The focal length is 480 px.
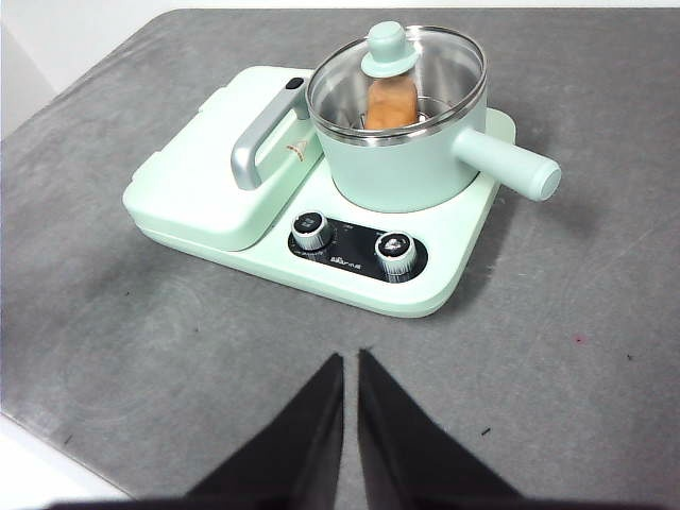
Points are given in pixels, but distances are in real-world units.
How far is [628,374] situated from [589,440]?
0.061 m

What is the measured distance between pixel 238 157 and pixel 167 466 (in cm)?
27.1

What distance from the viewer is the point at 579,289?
0.413 metres

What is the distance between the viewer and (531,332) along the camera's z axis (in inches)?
15.66

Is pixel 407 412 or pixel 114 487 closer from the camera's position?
pixel 407 412

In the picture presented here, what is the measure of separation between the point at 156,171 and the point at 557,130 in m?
0.440

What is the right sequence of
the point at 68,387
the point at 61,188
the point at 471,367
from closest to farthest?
the point at 471,367
the point at 68,387
the point at 61,188

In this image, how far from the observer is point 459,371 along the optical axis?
1.280 ft

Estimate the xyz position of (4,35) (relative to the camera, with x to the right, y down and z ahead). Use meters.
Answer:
(-0.985, -0.626, 1.363)

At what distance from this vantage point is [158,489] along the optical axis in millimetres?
384

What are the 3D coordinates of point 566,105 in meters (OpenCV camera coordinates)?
(0.254, -0.172, 0.561)

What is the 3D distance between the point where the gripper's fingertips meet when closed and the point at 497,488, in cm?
5.9

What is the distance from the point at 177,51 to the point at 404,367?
2.529ft

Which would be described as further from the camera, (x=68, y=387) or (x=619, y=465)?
(x=68, y=387)

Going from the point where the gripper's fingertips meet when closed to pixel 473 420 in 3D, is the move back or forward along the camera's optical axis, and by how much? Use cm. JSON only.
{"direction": "forward", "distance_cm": 24.1}

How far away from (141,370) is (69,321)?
0.127 meters

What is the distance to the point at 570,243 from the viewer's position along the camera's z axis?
443 millimetres

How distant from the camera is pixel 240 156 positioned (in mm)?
439

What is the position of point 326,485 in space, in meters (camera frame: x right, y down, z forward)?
(-0.004, 0.045, 0.094)

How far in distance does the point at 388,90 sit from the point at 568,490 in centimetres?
33.1

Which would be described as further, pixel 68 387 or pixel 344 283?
pixel 68 387

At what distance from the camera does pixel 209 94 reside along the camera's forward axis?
2.517 feet

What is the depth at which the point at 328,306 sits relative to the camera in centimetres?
45.9

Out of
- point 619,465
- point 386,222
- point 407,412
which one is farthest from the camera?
point 386,222

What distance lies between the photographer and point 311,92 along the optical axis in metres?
0.422

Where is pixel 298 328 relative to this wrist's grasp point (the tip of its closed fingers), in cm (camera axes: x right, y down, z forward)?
(-4.9, 4.2, 32.8)

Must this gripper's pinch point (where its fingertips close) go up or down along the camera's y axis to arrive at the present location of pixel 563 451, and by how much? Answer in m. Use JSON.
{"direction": "down", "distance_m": 0.109}
